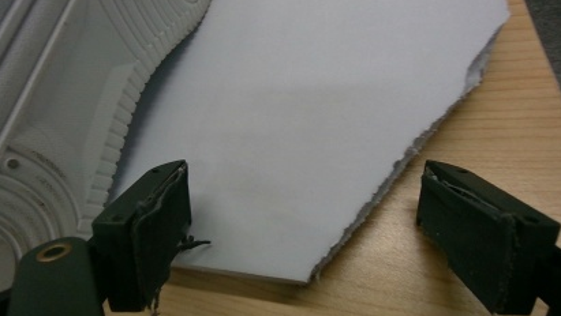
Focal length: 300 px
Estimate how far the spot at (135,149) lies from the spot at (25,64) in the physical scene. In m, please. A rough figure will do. 0.06 metres or so.
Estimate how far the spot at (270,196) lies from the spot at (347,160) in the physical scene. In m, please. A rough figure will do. 0.03 metres or so.
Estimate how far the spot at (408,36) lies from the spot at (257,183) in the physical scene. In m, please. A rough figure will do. 0.09 metres or so.
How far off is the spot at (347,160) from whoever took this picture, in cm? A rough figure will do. The spot at (347,160) sits about 11 centimetres away.
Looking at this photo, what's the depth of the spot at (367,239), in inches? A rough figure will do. About 4 inches from the camera.
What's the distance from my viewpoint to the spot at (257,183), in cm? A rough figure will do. Depth: 11 centimetres.
